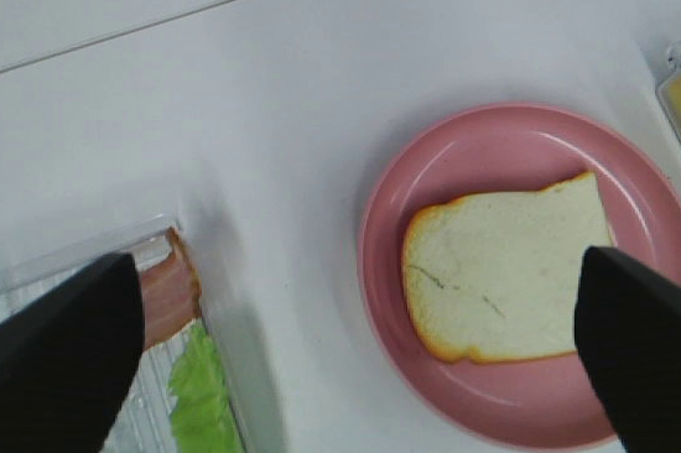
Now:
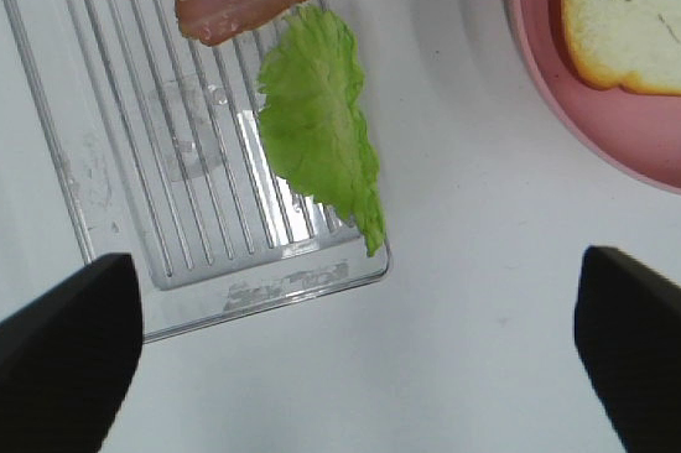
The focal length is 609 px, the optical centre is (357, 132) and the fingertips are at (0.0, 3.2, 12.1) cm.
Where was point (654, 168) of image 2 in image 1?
[508, 430]
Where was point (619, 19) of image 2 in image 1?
[452, 303]
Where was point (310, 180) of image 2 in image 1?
out of view
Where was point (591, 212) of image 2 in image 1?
out of view
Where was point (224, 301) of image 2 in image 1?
out of view
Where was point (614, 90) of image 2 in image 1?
[463, 363]
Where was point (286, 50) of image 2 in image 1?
[190, 357]
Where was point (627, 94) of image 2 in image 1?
[473, 365]
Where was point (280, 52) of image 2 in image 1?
[185, 359]
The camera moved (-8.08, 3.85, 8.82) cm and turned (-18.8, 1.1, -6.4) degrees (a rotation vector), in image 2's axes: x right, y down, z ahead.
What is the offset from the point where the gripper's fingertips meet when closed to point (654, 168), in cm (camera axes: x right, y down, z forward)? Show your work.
Match in image 1: (508, 430)
Lens distortion: small
With the camera's turn undone = (508, 430) rotated by (18.8, -1.1, 6.4) degrees = (461, 222)
Disparity in x = 461 − 654 = -193 px
Pixels from centre = 461 − 357 = 104 px
Depth = (focal length × move right − pixels from centre × move ahead) / disparity = (609 × (-8.08) − 104 × 8.82) / (-193) = (-4920.72 − 917.28) / (-193) = -5838 / (-193) = 30.2 cm
Right of the camera ≈ 14.6 cm
Down from the camera ≈ 1.8 cm
From the fingertips = (right, down, depth) − fingertips = (14.6, 1.8, 30.2) − (0.0, 3.2, 12.1) = (14.6, -1.4, 18.1) cm
Is that point where the fingertips would close? no
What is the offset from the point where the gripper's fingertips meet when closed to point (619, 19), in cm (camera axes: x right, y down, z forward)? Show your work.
Match in image 1: (452, 303)
Lens distortion: small
With the camera's turn undone = (452, 303) rotated by (18.8, -1.1, 6.4) degrees = (429, 107)
Disparity in x = 429 − 619 = -190 px
Pixels from centre = 429 − 357 = 72 px
Depth = (focal length × move right − pixels from centre × move ahead) / disparity = (609 × (-8.08) − 72 × 8.82) / (-190) = (-4920.72 − 635.04) / (-190) = -5555.76 / (-190) = 29.2 cm
Right of the camera = (x − centre x) × depth / focal length = (619 − 357) × 29.2 / 609 = 12.6 cm
Down from the camera = (y − centre y) × depth / focal length = (19 − 132) × 29.2 / 609 = -5.4 cm
From the fingertips = (right, down, depth) − fingertips = (12.6, -5.4, 29.2) − (0.0, 3.2, 12.1) = (12.6, -8.6, 17.1) cm
Is that point where the fingertips would close? no
